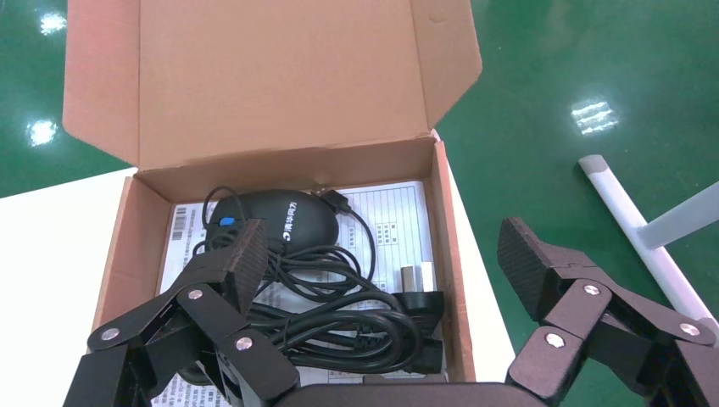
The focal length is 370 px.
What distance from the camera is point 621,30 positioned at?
1201 millimetres

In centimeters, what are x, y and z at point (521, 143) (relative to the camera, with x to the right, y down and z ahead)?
(47.3, -19.0, 109.5)

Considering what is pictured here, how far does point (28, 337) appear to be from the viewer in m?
0.29

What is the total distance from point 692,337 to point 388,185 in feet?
0.74

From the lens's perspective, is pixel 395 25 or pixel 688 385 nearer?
pixel 688 385

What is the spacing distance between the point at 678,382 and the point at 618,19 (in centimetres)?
153.7

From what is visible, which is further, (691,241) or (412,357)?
(691,241)

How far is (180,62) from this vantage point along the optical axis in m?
0.28

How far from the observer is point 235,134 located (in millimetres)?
264

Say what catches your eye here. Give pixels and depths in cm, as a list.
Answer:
- white printed sheet (394, 213): 28.6 cm

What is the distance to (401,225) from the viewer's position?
282 millimetres

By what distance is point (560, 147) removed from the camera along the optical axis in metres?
1.07

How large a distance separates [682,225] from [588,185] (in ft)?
0.88

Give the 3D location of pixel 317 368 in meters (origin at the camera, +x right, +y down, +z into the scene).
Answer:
(-0.028, 0.101, 0.232)

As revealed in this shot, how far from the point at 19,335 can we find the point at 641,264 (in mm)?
1169

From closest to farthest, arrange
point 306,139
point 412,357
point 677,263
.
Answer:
point 412,357 < point 306,139 < point 677,263

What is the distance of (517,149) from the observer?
42.87 inches

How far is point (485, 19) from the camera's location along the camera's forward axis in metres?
1.28
